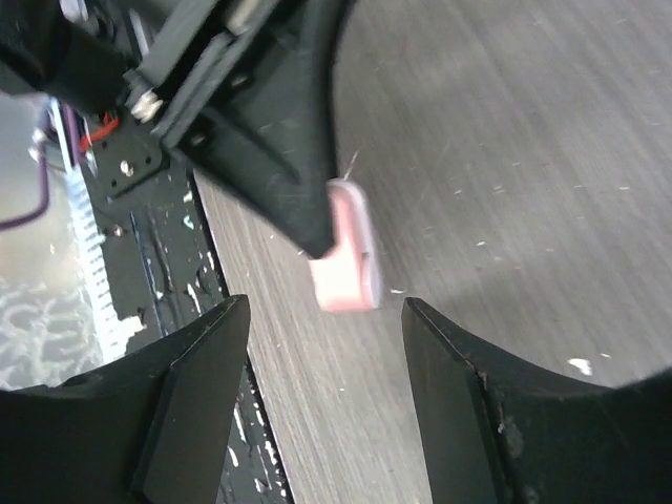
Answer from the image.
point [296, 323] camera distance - 11.1 in
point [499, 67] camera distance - 9.9 in
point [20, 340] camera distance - 14.9 in
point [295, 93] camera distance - 6.3 in
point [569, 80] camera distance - 9.3 in
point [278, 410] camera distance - 10.9 in
